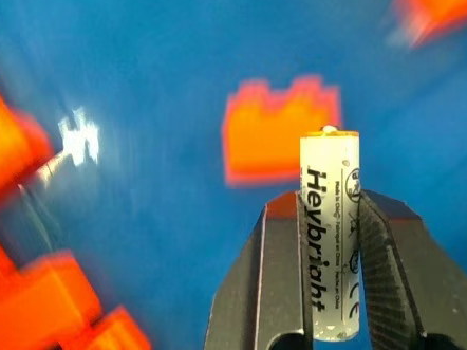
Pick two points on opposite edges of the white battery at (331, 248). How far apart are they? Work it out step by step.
Actual size ≈ 5.1 cm
Endpoints: (329, 128), (334, 340)
Apparent size = √((334 - 329)² + (340 - 128)²) = 212 px
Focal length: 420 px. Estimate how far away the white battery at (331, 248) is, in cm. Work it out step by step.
Distance from the camera = focal length × actual size / apparent size = 420 × 5.1 / 212 = 10.1 cm
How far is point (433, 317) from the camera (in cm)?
6.0
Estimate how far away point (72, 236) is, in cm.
14.2
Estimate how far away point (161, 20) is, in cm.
15.5
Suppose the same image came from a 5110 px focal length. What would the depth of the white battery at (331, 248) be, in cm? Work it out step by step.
Distance from the camera = focal length × actual size / apparent size = 5110 × 5.1 / 212 = 122.9 cm
